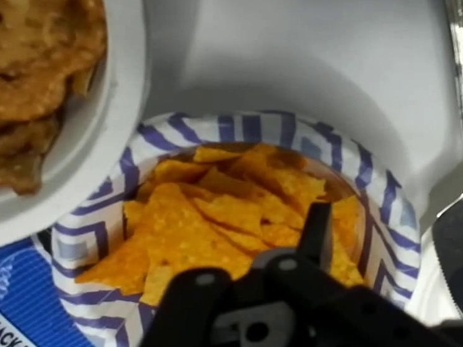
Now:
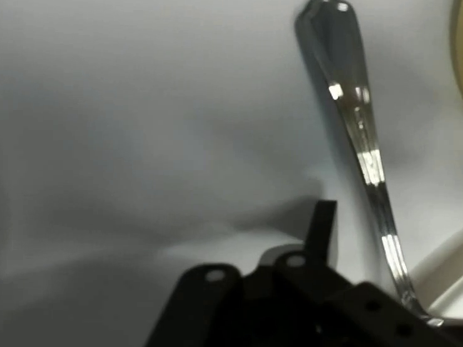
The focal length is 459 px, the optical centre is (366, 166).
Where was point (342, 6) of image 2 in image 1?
out of view
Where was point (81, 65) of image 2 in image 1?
out of view
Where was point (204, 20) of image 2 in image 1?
out of view
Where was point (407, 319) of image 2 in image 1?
on the gripper
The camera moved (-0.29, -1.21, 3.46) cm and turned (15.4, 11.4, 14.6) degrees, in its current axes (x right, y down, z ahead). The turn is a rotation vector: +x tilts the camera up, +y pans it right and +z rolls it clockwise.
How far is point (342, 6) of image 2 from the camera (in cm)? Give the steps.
In image 1: out of view, so can't triangulate
Estimated depth ≈ 15.5 cm
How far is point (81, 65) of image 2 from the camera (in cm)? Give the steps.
In image 1: out of view, so can't triangulate
Estimated depth ≈ 13.1 cm
